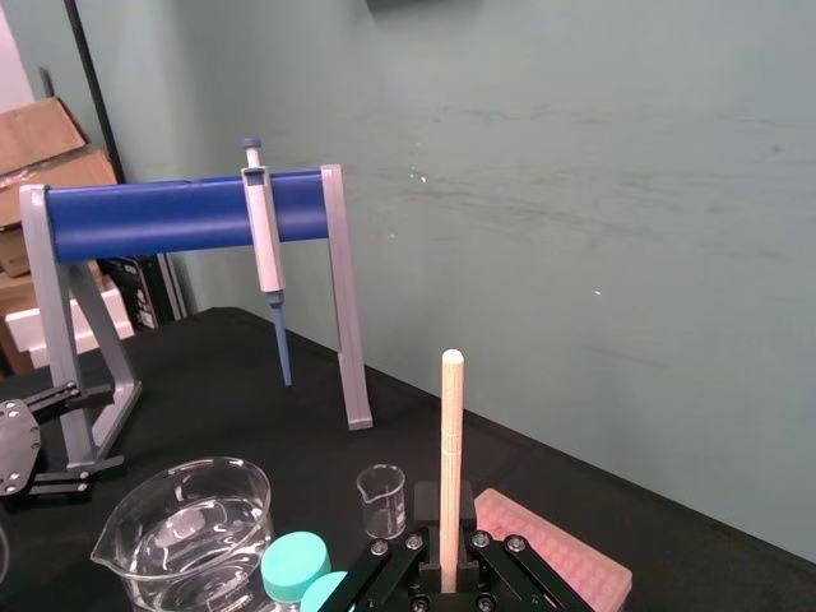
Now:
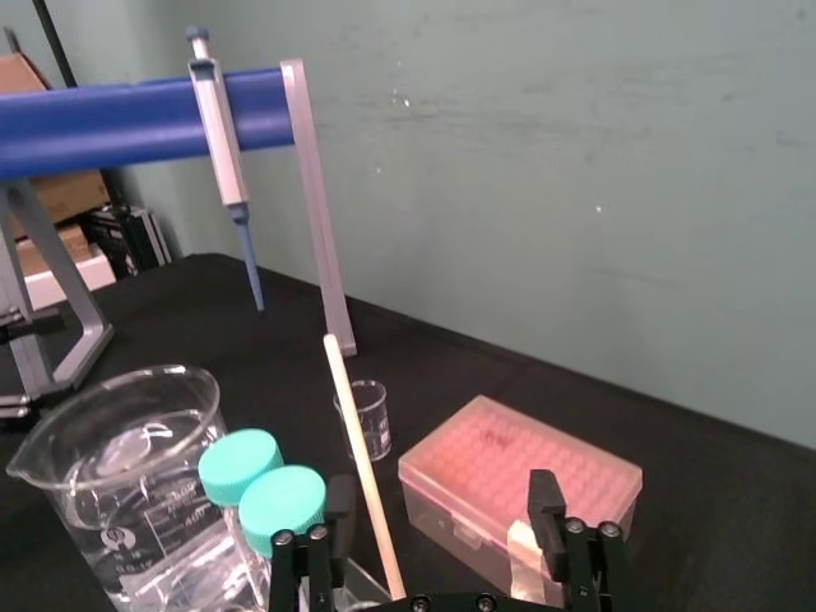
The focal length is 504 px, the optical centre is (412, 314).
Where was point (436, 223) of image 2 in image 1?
[445, 290]
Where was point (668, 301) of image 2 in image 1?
[661, 382]
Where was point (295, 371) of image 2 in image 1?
[314, 441]
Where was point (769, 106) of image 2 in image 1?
[753, 221]
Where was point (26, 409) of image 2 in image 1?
[85, 485]
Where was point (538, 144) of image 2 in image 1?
[544, 230]
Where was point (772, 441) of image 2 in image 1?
[749, 540]
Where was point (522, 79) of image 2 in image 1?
[532, 172]
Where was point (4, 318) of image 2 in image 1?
[62, 393]
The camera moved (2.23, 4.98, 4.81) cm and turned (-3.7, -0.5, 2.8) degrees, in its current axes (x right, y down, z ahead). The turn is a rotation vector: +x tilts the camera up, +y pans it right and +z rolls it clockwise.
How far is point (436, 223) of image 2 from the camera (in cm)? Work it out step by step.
Match in image 1: (445, 290)
Lens distortion: small
Without the rotation = (445, 290) rotated by (3.7, 0.5, -2.8) degrees = (448, 256)
Disparity in y = 256 − 223 = 33 px
Pixels from centre = 256 − 314 = -58 px
Depth = (focal length × move down − pixels from centre × move ahead) / disparity = (504 × 4.98 − (-58) × 4.81) / 33 = (2509.92 − (-278.98)) / 33 = 2788.9 / 33 = 84.5 cm
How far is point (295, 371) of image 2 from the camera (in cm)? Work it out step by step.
Match in image 1: (314, 441)
Lens distortion: small
Without the rotation = (314, 441) rotated by (3.7, 0.5, -2.8) degrees = (325, 411)
Disparity in y = 411 − 371 = 40 px
Pixels from centre = 411 − 314 = 97 px
Depth = (focal length × move down − pixels from centre × move ahead) / disparity = (504 × 4.98 − 97 × 4.81) / 40 = (2509.92 − 466.57) / 40 = 2043.35 / 40 = 51.1 cm
